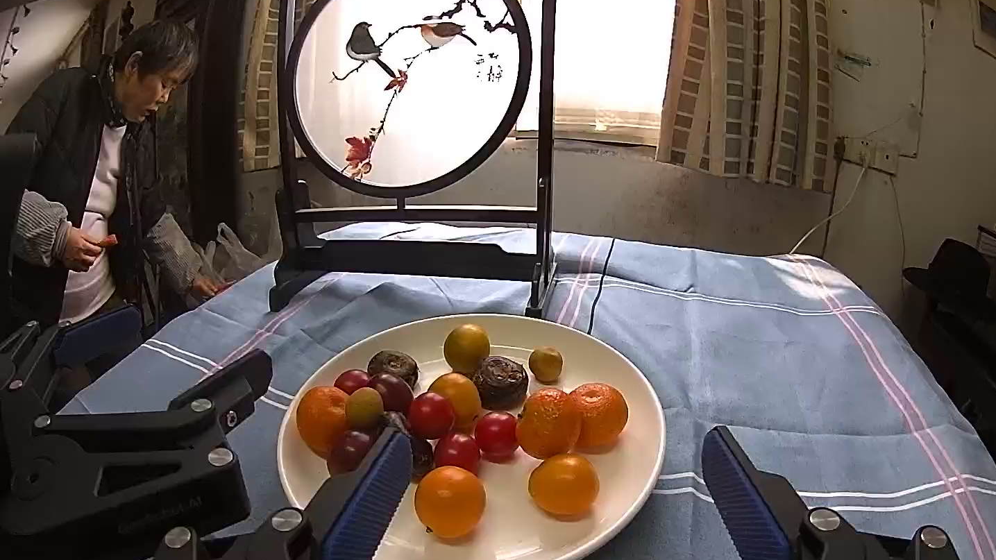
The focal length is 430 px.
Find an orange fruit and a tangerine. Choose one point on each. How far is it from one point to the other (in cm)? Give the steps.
Orange fruit: pixel (549, 423), depth ≈ 24.1 cm
Tangerine: pixel (603, 408), depth ≈ 26.5 cm
Offset across the image ≈ 3.4 cm
Depth offset = 26.5 - 24.1 = 2.4 cm
Distance = sqrt(offset across the image^2 + depth offset^2) = sqrt(3.4^2 + 2.4^2) = 4.2 cm
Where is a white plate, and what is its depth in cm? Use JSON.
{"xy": [518, 542], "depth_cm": 20.8}
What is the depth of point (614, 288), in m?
0.527
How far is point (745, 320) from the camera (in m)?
0.461
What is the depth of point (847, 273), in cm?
100.4
